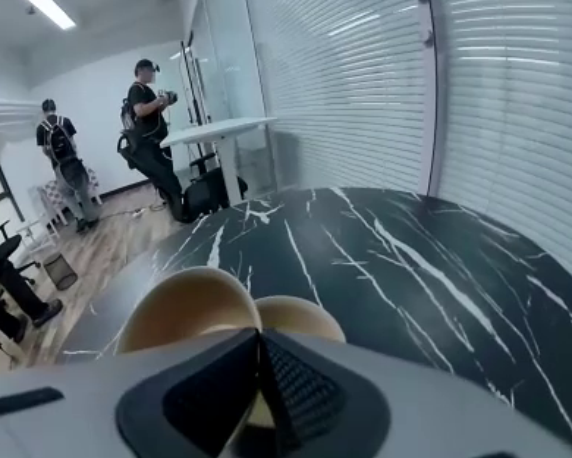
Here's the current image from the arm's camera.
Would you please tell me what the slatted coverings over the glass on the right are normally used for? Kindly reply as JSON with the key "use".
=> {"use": "blocking or adjusting light and giving privacy"}
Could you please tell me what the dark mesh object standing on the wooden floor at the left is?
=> It is a wastebasket.
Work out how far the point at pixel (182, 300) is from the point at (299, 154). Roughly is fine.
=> Approximately 1140 mm.
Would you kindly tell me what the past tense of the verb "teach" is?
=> The past tense of "teach" is "taught".
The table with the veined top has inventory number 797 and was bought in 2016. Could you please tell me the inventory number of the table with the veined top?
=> Its inventory number is 797.
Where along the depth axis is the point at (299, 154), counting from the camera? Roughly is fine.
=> Looks like 1181 mm.
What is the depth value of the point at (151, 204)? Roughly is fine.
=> 2711 mm or so.
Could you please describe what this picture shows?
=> A gripper is close to some tan, rounded objects on a dark, white-veined tabletop, with people, a white table and window blinds in the room beyond.
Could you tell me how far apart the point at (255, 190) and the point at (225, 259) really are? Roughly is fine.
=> I'd say 1807 mm.
